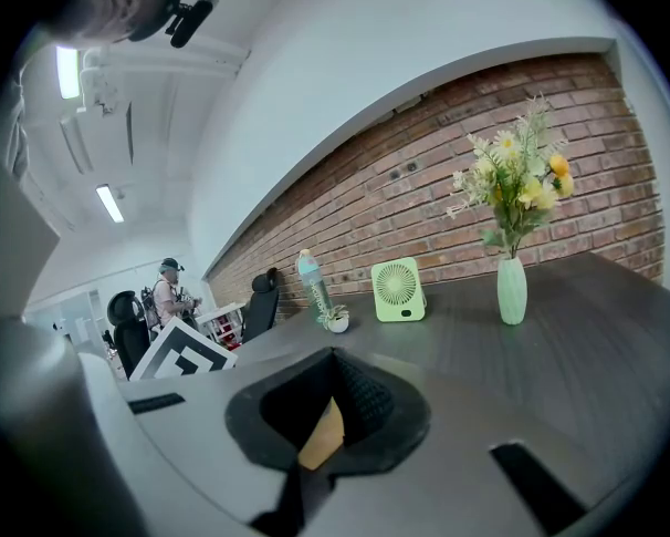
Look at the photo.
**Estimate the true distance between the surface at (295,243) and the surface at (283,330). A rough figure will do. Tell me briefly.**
Straight-line distance, the surface at (295,243) to the surface at (283,330): 58 cm.

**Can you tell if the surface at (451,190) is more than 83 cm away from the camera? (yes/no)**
No

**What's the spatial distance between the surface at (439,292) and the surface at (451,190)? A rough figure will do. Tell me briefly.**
Measured in 3D, the distance from the surface at (439,292) to the surface at (451,190) is 35 cm.

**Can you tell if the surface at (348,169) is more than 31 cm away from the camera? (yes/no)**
Yes

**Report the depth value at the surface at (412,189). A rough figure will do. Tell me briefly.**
The distance between the lens and the surface at (412,189) is 55 cm.

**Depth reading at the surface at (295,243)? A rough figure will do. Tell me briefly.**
The surface at (295,243) lies at roughly 104 cm from the camera.

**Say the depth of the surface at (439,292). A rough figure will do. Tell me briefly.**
Measured from the camera, the surface at (439,292) is 49 cm away.

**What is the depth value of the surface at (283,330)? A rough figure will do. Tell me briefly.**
The surface at (283,330) is at a depth of 64 cm.

